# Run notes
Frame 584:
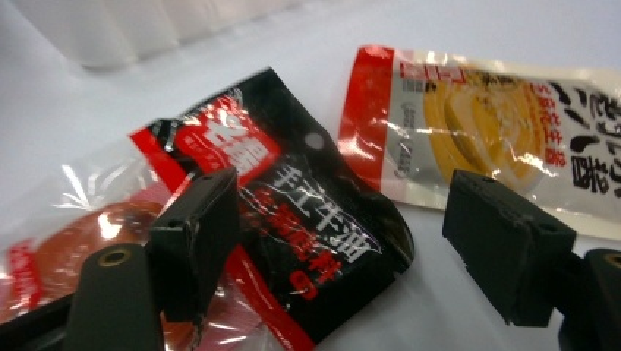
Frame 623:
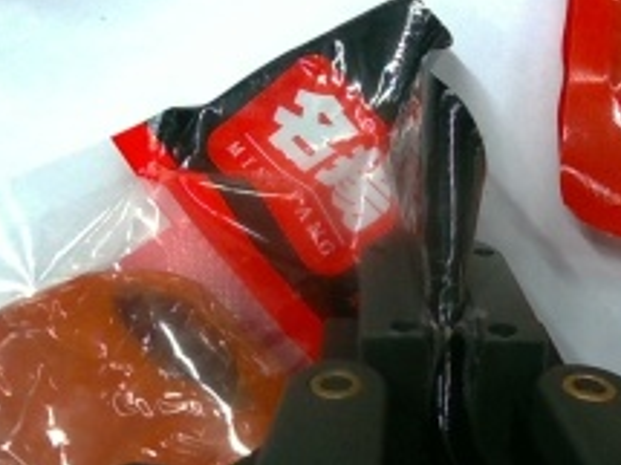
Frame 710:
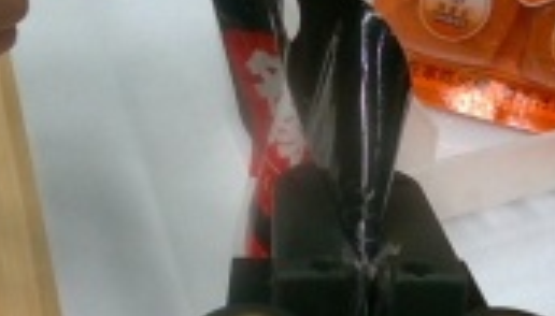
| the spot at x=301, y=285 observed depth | 7.6 centimetres |
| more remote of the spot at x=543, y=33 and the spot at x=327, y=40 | the spot at x=543, y=33 |
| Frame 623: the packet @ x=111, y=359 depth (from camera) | 9.5 centimetres |
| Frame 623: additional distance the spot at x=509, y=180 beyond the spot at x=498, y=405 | 5.0 centimetres |
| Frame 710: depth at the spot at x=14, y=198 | 36.6 centimetres |
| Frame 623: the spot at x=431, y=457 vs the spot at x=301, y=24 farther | the spot at x=301, y=24 |
